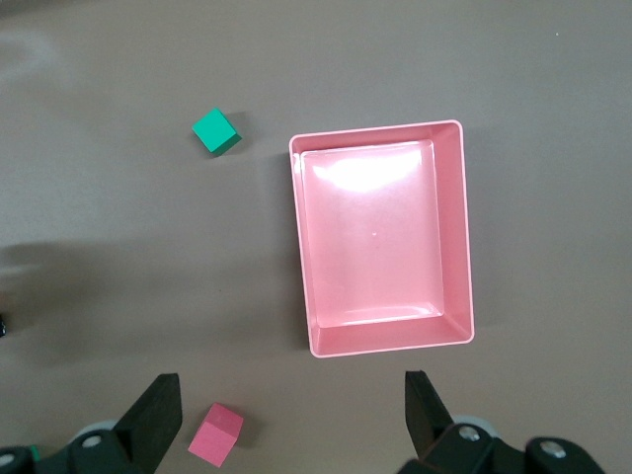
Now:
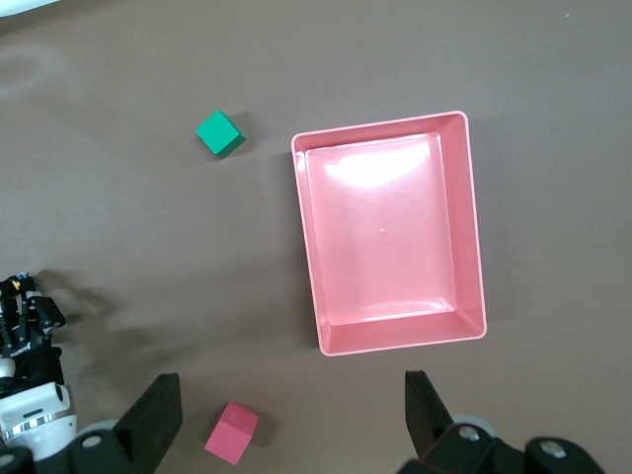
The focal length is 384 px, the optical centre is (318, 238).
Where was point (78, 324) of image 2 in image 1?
[60, 320]
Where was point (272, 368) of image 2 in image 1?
[259, 370]
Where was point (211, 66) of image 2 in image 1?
[210, 64]
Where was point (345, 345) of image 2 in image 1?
[334, 347]
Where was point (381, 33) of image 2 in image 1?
[380, 40]
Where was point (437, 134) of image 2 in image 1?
[431, 142]
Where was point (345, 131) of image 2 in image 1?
[342, 135]
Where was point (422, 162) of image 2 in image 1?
[414, 169]
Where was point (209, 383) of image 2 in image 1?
[195, 384]
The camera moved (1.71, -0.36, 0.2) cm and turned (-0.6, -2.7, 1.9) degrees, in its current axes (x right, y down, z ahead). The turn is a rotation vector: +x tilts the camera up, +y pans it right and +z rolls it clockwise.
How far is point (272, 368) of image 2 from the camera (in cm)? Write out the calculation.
In image 1: (259, 370)
Lens distortion: small
With the camera's turn undone = (259, 370) rotated by (0.6, 2.7, -1.9) degrees = (282, 366)
Parallax in x = 282 - 272 = 10 px
Pixels from centre = 282 - 318 = -36 px
Depth = (focal length * move right - pixels from centre * move ahead) / parallax = (384 * 1.71 - (-36) * 0.2) / 10 = (656.64 - (-7.2)) / 10 = 663.84 / 10 = 66.4 cm
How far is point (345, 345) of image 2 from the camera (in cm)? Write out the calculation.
In image 1: (334, 347)
Lens distortion: small
With the camera's turn undone = (334, 347) rotated by (0.6, 2.7, -1.9) degrees = (356, 342)
Parallax in x = 356 - 345 = 11 px
Pixels from centre = 356 - 318 = 38 px
Depth = (focal length * move right - pixels from centre * move ahead) / parallax = (384 * 1.71 - 38 * 0.2) / 11 = (656.64 - 7.6) / 11 = 649.04 / 11 = 59.0 cm
